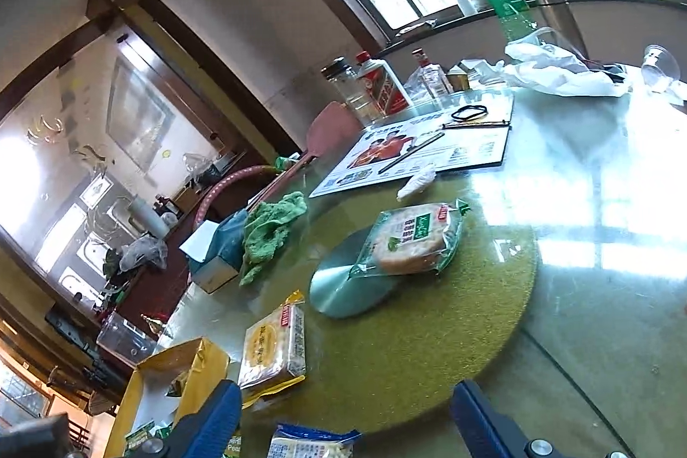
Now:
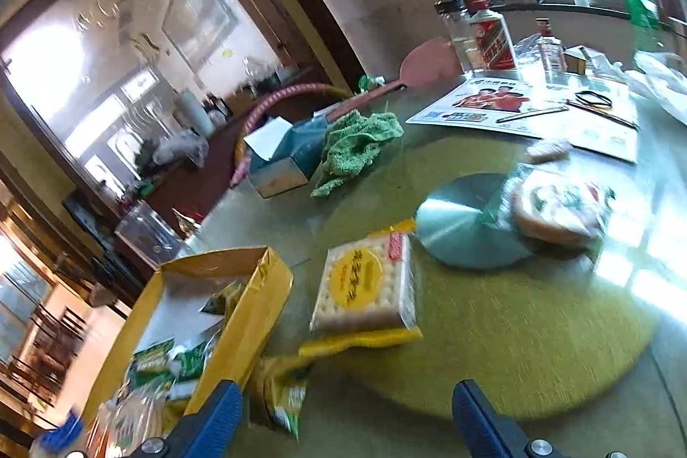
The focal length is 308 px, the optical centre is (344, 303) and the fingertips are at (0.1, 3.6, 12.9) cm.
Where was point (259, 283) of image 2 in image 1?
[200, 366]
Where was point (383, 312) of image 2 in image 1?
[278, 369]
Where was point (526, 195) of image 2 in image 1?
[383, 241]
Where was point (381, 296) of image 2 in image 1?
[276, 357]
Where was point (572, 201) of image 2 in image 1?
[422, 231]
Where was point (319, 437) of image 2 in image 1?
out of view
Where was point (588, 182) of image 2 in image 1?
[442, 205]
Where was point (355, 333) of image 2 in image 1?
[264, 389]
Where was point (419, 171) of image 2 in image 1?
[320, 240]
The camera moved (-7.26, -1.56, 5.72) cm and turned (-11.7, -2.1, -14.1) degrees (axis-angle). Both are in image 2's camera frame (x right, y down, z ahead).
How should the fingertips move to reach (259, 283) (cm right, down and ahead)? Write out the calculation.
Match in image 1: (200, 366)
Lens distortion: too large to triangulate
Estimated depth: about 23.2 cm
Right of the camera: about -6.6 cm
Down from the camera: about -1.5 cm
Offset = (right, down, depth) - fingertips = (-6.6, -1.5, 23.2) - (0.1, 3.6, 12.9) = (-6.7, -5.1, 10.3) cm
Would closing now pinch that exact spot? no
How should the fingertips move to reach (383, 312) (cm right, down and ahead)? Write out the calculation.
Match in image 1: (278, 369)
Lens distortion: small
Corrected for the turn = (278, 369) rotated by (11.7, 2.1, 14.1) degrees = (285, 289)
Disparity in x = 285 - 383 = -98 px
Pixels from centre = 285 - 344 = -59 px
Depth = (focal length * move right - pixels from centre * move ahead) / disparity = (308 * (-7.26) - (-59) * 5.72) / (-98) = (-2236.08 - (-337.48)) / (-98) = -1898.6 / (-98) = 19.4 cm
Right of the camera = (x - centre x) * depth / focal length = (383 - 344) * 19.4 / 308 = 2.5 cm
Down from the camera = (y - centre y) * depth / focal length = (312 - 303) * 19.4 / 308 = 0.6 cm
Offset = (right, down, depth) - fingertips = (2.5, 0.6, 19.4) - (0.1, 3.6, 12.9) = (2.4, -3.0, 6.5) cm
Would closing now pinch that exact spot? no
